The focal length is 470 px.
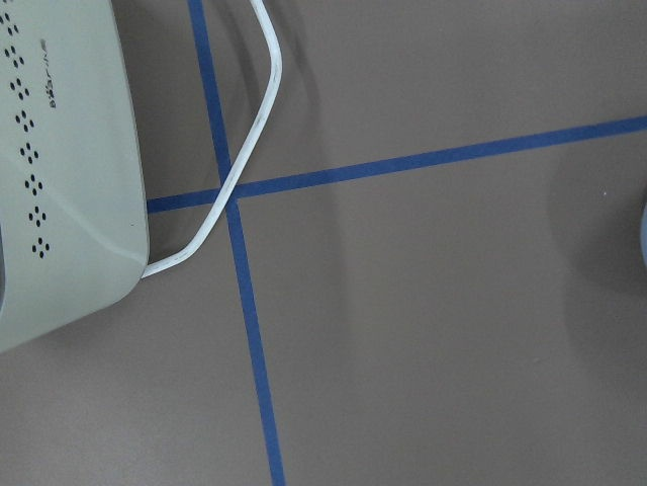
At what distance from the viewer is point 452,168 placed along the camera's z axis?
342mm

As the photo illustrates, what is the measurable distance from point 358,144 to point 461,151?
0.07 metres

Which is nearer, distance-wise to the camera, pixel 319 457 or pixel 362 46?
pixel 362 46

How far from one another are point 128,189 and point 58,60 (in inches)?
3.45

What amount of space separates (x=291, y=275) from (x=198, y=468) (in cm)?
16.4

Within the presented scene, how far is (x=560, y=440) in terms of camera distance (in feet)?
1.17

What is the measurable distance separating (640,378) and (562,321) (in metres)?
0.07

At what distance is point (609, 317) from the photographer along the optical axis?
0.35 m

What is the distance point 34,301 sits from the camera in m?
0.21

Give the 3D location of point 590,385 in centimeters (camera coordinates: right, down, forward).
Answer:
(20.2, 10.6, 35.3)

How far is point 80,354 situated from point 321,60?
0.924 feet

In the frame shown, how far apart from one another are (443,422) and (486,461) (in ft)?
0.15

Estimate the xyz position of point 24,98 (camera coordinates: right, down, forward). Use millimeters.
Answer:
(-130, -63, 203)

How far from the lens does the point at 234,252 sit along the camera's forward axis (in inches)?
13.60

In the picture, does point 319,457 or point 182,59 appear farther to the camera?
point 319,457

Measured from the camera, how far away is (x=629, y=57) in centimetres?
33.7

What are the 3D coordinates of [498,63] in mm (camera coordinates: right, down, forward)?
(126, -131, 337)

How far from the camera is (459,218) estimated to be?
13.56 inches

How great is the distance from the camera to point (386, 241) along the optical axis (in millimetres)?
346

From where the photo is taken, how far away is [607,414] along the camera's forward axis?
1.164 feet
